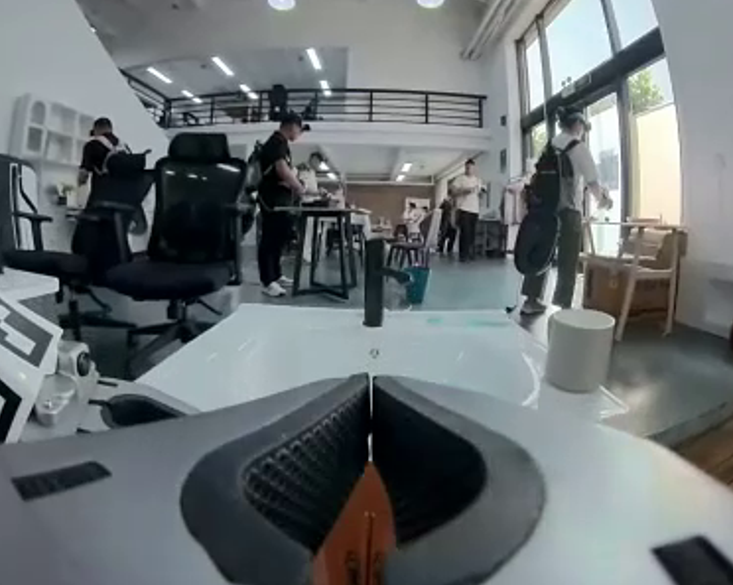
The black tap @ x=375, y=282 — depth, in m? Reply in plain English. Somewhere near 0.61 metres.
Is the surface at x=592, y=262 more distant from the camera than 1.3 metres? True or false? True.
If you measured from the camera, would the surface at x=192, y=217 or the surface at x=607, y=164 be closer? Reply in plain English. The surface at x=192, y=217 is nearer.
What's the distance to the surface at x=198, y=195 from the camera position, in m? Reply in plain English. The camera is 1.49 metres from the surface at x=198, y=195.
What distance separates the surface at x=521, y=150 from the camera, in m? Reply in plain English. Roughly 5.04 metres from the viewpoint.
